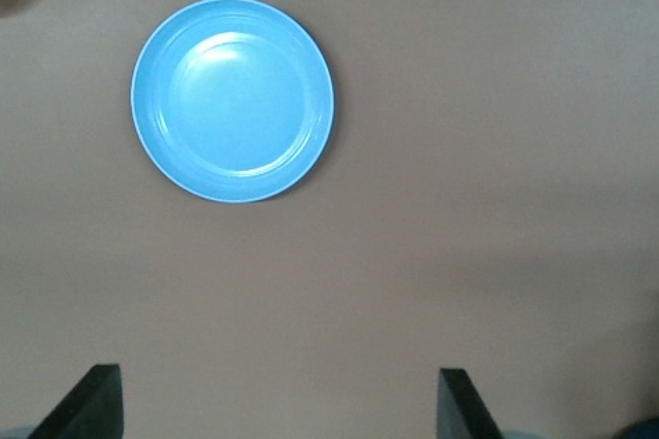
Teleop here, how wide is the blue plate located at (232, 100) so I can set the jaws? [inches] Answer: about 7.8 inches
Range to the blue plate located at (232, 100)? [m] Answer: about 0.539 metres
